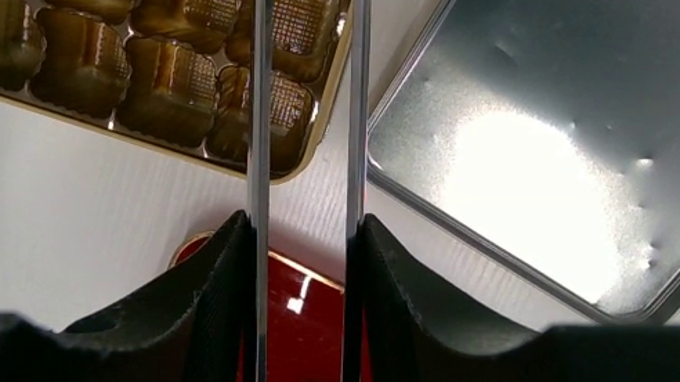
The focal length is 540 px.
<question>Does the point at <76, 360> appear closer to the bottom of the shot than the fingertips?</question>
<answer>yes</answer>
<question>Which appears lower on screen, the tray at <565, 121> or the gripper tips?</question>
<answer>the gripper tips</answer>
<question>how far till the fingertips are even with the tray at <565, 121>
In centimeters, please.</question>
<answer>10.5</answer>
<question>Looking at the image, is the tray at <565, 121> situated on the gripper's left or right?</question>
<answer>right</answer>
